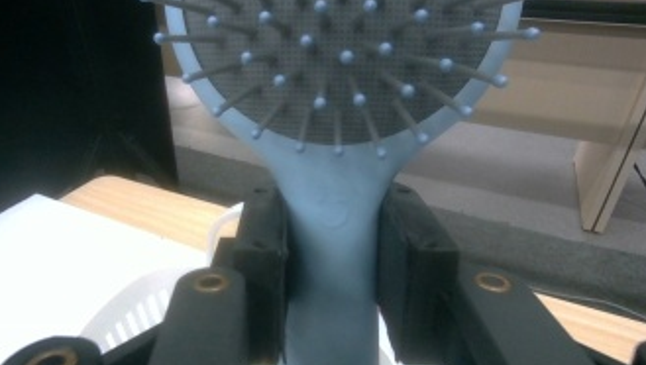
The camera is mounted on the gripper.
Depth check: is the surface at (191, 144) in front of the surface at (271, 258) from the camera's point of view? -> nope
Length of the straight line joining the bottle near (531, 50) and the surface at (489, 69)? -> no bottle visible
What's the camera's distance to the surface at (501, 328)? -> 62 millimetres
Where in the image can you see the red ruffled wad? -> no red ruffled wad in view
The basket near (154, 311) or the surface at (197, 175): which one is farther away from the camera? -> the surface at (197, 175)
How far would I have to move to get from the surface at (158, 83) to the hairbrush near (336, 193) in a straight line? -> 1490 millimetres
